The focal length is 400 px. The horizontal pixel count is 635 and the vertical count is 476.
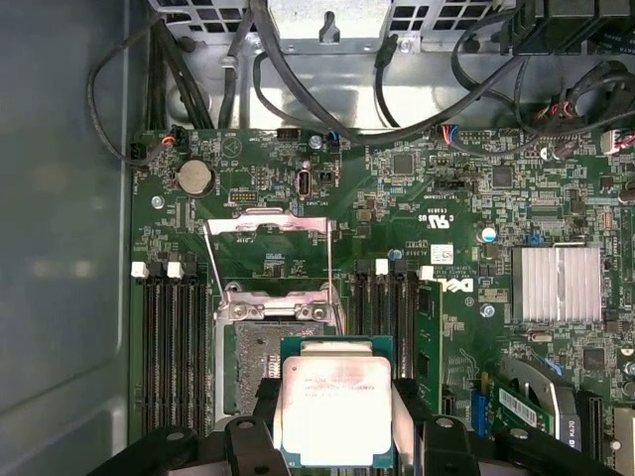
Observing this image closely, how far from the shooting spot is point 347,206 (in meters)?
0.232

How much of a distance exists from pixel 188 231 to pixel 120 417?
0.116m

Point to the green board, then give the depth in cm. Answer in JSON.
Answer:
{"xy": [397, 198], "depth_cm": 23.2}

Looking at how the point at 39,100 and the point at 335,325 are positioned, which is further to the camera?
the point at 335,325

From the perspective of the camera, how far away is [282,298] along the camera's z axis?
226 mm

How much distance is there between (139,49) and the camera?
24.2cm

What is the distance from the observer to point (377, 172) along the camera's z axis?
233 millimetres

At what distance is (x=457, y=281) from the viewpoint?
22.9 cm

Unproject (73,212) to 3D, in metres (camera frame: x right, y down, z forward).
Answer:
(-0.115, -0.014, 0.186)

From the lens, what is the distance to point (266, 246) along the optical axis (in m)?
0.233

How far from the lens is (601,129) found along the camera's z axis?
229mm

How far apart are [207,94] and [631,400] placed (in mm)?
314

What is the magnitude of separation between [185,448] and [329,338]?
7.7 cm

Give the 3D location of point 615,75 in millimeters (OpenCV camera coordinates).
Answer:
(162, -90, 210)

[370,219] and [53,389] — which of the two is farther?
[370,219]

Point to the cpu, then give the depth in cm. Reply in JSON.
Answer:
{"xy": [335, 382], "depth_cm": 15.1}

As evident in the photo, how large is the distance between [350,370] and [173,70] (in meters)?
0.211

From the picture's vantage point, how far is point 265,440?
3.97 inches
